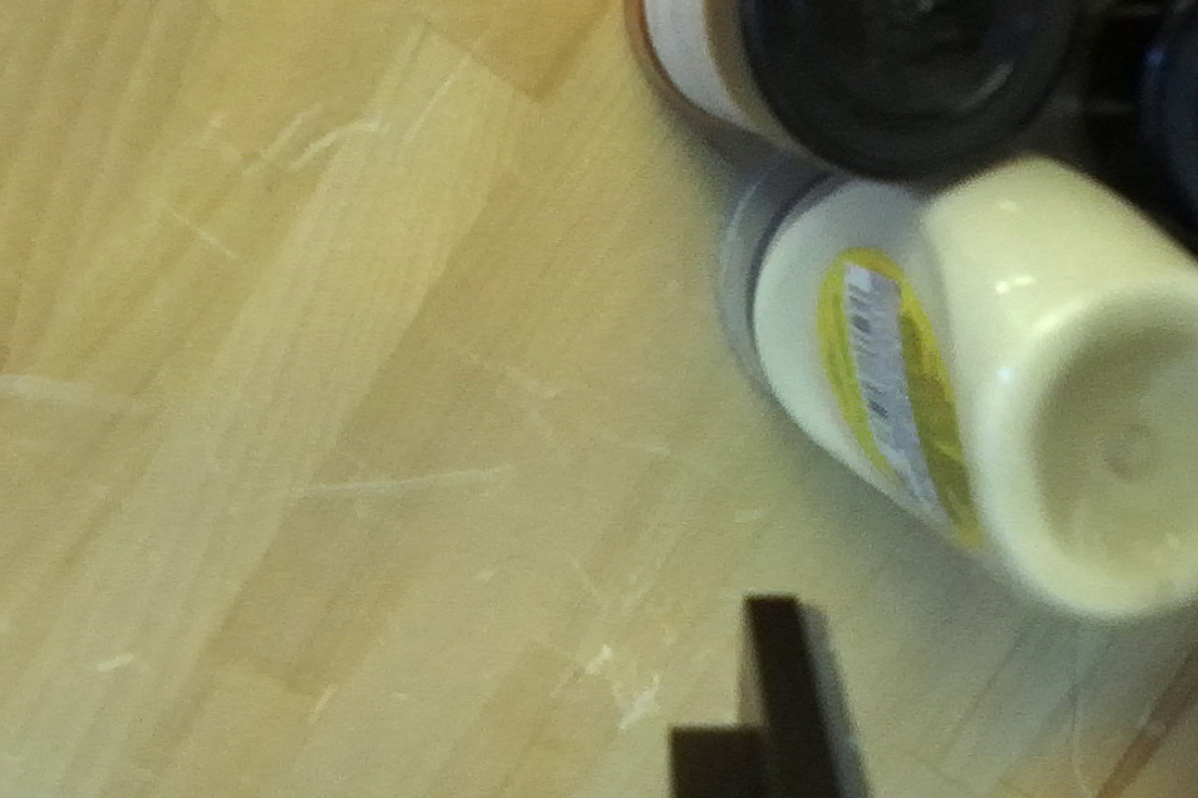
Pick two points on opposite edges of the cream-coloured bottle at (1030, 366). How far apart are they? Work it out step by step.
True size ≈ 4.8 cm
Opposite edges: (921, 520), (1141, 213)
Apparent size = √((1141 - 921)² + (520 - 213)²) = 378 px
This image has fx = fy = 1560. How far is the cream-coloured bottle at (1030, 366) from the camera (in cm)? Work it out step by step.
Depth = focal length · true size / apparent size = 1560 · 4.8 / 378 = 19.8 cm
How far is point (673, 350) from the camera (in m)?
0.31
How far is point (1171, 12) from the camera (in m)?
0.20
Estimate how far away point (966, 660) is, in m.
0.35
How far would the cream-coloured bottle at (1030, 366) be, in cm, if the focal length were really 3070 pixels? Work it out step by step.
Depth = focal length · true size / apparent size = 3070 · 4.8 / 378 = 39.0 cm
